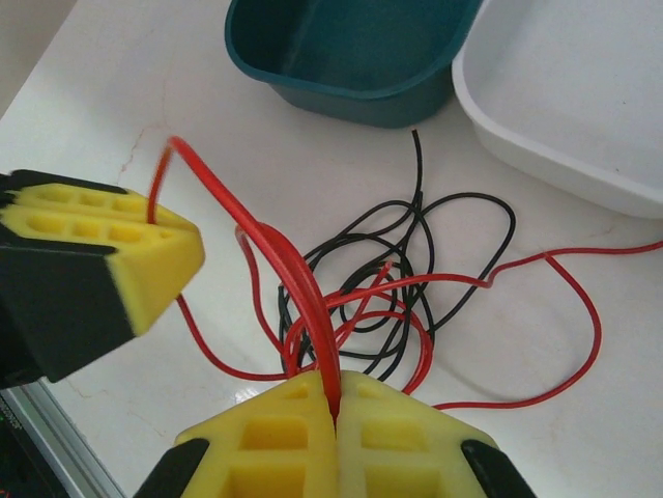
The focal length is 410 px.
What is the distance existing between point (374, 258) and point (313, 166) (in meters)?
0.09

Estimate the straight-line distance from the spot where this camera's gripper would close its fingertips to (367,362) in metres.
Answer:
0.18

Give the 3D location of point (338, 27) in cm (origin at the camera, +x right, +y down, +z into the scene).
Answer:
(0.7, -17.4, 31.8)

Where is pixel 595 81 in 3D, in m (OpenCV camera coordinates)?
(0.164, -0.104, 0.249)

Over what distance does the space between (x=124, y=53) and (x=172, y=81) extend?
7.6 cm

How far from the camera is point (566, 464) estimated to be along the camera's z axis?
0.22 meters

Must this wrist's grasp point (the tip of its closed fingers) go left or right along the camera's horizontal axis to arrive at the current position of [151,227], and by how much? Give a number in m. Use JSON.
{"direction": "left", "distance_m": 0.066}

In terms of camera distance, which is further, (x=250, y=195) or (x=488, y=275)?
(x=250, y=195)

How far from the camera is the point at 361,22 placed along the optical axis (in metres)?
0.31

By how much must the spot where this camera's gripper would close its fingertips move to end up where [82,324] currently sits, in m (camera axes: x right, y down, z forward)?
(-0.083, -0.009, 0.039)

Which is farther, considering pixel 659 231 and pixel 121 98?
pixel 121 98

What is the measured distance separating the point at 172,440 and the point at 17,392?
0.549 ft

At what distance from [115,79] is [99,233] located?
0.33 meters

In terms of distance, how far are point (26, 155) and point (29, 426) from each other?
0.877 ft

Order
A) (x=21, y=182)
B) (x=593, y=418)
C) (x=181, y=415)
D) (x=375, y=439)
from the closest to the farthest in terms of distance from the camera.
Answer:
1. (x=375, y=439)
2. (x=21, y=182)
3. (x=593, y=418)
4. (x=181, y=415)

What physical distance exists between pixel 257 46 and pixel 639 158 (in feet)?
0.85

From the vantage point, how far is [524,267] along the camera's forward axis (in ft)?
0.81

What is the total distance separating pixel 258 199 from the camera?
31.7 centimetres

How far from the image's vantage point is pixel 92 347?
139 millimetres

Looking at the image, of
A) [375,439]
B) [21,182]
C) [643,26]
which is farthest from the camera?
[643,26]

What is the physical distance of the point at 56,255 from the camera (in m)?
0.12

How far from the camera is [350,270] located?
0.924 feet

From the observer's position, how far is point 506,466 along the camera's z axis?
0.06 metres

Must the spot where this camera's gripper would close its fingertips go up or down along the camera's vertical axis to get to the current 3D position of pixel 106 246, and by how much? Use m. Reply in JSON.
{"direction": "up", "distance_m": 0.035}

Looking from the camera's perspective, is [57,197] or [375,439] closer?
[375,439]

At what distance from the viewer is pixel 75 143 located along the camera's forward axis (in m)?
0.40

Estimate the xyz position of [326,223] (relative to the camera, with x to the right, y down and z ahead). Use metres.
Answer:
(-0.002, -0.018, 0.294)
